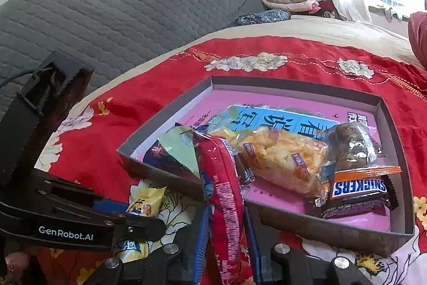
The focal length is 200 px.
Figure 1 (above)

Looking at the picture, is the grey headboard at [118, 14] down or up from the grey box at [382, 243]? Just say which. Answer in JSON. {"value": "up"}
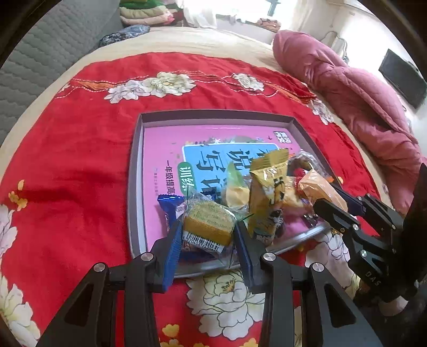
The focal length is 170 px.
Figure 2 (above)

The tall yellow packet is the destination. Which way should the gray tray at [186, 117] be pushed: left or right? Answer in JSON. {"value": "right"}
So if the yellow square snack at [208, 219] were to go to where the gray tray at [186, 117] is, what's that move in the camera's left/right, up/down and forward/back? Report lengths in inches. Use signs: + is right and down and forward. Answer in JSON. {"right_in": -1.5, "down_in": -5.2, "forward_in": 5.3}
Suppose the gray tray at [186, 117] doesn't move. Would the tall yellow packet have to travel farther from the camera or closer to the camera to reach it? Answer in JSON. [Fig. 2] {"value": "farther"}
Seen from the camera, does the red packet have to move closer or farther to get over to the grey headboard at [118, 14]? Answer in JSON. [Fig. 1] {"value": "farther"}
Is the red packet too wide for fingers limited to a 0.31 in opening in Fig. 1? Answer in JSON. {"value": true}
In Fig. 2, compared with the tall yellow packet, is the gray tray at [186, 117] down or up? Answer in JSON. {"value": "up"}
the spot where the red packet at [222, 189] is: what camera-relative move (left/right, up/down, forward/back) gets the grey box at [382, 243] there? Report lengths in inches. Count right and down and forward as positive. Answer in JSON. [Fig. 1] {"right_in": -4.6, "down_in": -1.7, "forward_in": 0.6}
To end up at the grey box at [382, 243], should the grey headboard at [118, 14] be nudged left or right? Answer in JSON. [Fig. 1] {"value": "right"}
